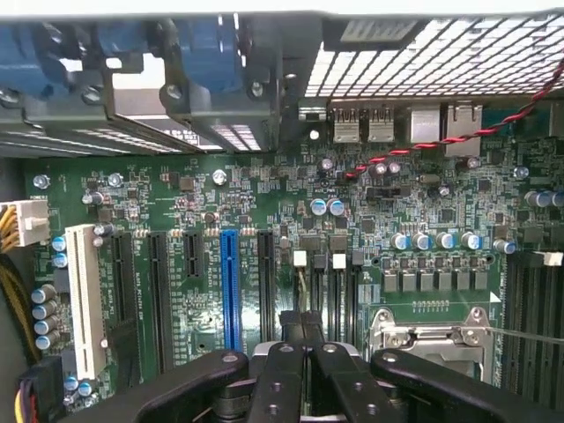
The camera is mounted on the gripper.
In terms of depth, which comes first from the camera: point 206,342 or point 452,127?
point 452,127
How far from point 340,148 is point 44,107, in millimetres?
about 144 mm
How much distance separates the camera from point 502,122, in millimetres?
about 178 mm
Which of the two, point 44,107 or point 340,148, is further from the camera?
point 340,148
